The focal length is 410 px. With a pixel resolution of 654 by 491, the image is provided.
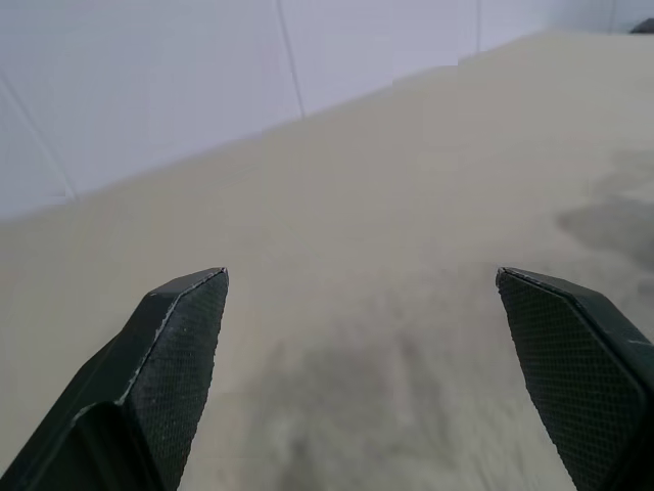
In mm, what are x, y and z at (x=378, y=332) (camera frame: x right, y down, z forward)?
(31, 52, 250)

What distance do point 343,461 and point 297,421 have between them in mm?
34

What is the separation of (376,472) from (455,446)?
1.50 inches

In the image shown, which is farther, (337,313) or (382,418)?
(337,313)

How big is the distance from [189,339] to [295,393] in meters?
0.16

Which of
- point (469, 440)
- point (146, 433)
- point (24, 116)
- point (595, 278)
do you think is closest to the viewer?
point (146, 433)

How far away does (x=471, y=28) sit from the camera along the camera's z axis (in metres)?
0.83

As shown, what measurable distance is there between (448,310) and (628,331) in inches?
7.42

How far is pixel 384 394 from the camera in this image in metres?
0.21

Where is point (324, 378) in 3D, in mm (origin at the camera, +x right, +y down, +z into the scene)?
(-3, 75, 230)

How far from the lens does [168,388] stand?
6.7 centimetres

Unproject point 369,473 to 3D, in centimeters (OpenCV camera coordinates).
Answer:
(1.8, 10.3, 18.1)

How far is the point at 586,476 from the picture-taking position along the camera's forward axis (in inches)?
2.69

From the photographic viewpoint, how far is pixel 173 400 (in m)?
0.07

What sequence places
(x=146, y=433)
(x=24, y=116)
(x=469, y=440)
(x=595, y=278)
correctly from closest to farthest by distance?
(x=146, y=433)
(x=469, y=440)
(x=595, y=278)
(x=24, y=116)

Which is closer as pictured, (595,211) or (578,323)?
(578,323)

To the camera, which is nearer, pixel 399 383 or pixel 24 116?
pixel 399 383

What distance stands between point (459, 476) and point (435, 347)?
2.89 inches

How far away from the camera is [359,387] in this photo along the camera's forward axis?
220mm

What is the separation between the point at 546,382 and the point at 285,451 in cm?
15.3

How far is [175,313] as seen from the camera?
0.07 metres

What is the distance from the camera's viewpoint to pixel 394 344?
24.0 cm

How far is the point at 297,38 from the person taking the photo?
69.2cm
